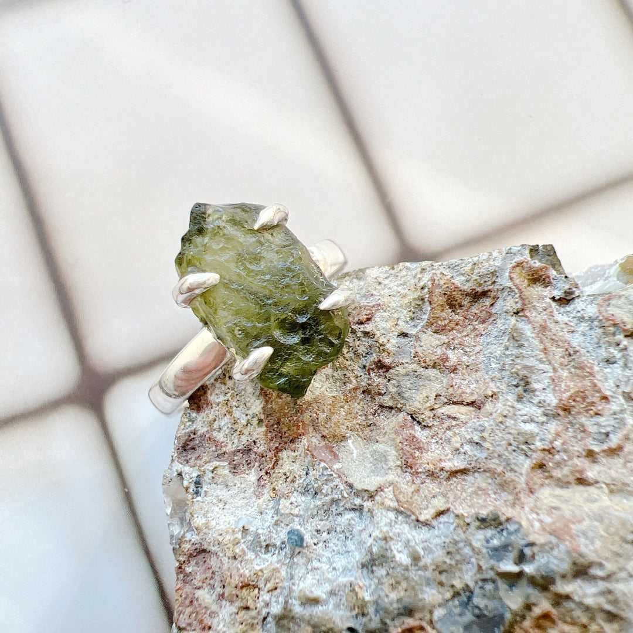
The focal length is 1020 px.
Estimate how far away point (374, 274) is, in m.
0.096
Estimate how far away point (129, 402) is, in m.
0.117
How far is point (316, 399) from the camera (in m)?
0.091
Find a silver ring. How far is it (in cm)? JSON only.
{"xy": [253, 302], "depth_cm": 8.7}
